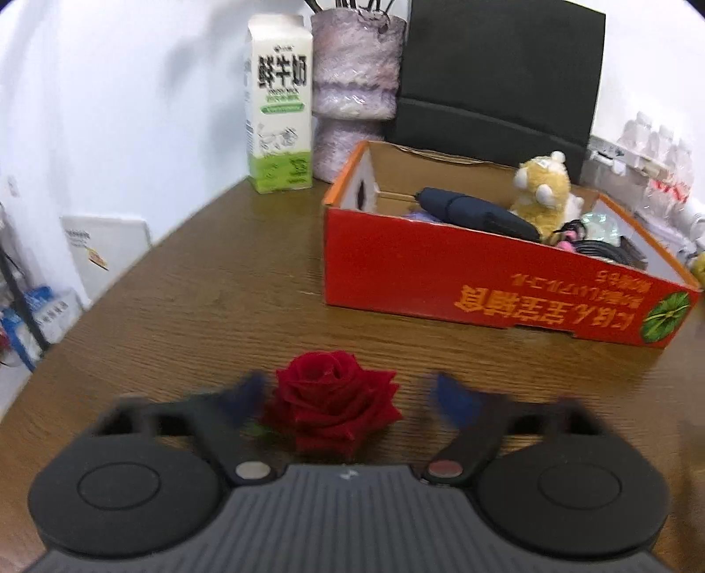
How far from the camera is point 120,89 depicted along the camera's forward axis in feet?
1.545

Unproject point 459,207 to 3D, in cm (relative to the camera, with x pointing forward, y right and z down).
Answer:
(27.3, 9.7, -7.6)

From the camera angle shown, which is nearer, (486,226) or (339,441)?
(339,441)

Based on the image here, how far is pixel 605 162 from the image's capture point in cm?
30.6

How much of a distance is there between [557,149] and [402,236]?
0.314 metres

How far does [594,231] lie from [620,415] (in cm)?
20.5

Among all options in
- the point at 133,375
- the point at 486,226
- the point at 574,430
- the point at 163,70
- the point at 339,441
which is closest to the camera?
the point at 574,430

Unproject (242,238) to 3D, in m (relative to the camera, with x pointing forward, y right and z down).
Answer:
(0.295, -0.101, -0.052)

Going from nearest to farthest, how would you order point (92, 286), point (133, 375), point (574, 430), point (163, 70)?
point (574, 430) < point (133, 375) < point (163, 70) < point (92, 286)

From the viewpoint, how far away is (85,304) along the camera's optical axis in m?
0.924

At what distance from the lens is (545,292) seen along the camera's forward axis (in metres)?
0.186

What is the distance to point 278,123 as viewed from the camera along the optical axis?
0.344 m

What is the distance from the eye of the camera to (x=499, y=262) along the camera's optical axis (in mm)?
179

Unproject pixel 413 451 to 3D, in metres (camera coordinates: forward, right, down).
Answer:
(0.142, 0.030, 0.075)

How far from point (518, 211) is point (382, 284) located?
202 mm

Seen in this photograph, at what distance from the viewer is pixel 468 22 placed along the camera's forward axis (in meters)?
0.272

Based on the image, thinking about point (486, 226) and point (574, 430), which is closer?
point (574, 430)

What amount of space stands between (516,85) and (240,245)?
1.202 feet

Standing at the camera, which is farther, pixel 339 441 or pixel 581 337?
pixel 581 337

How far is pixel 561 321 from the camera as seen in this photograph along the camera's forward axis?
0.200 metres

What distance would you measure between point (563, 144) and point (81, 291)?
1.357 metres

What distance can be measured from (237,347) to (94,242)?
0.870 m

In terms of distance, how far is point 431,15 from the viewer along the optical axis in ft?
0.911
